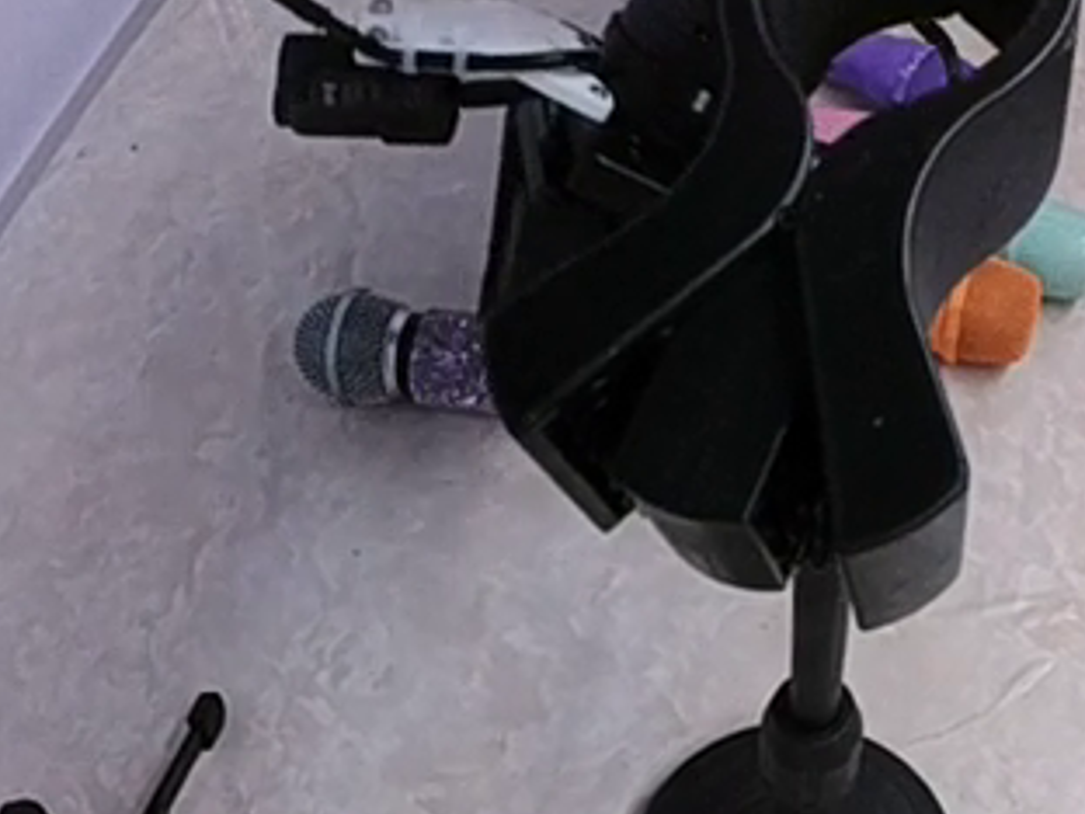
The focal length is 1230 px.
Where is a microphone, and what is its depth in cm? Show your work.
Location: (366, 353)
Endpoints: (391, 405), (398, 304)
Apparent span = √((398 − 391)² + (405 − 304)²) = 101 px
Actual span ≈ 4.1 cm
Depth = focal length × actual span / apparent span = 1230 × 4.1 / 101 = 49.9 cm
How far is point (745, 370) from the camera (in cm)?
12.6
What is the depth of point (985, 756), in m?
0.419
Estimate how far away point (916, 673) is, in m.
0.439
